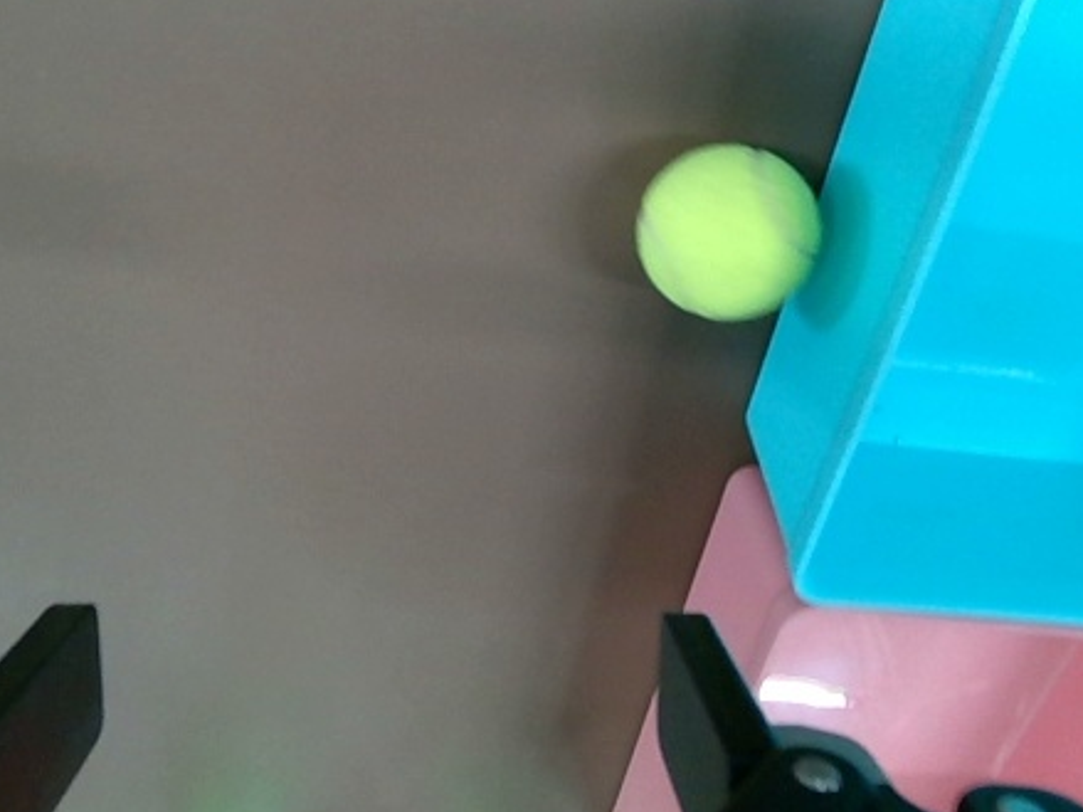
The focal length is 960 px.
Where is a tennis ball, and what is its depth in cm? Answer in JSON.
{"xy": [726, 225], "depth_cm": 36.1}
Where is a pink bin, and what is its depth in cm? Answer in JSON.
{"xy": [955, 702], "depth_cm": 53.5}
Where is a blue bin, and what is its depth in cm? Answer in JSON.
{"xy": [995, 398], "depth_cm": 44.4}
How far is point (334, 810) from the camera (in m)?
0.572
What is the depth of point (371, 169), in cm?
38.6
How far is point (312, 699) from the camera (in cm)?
52.7
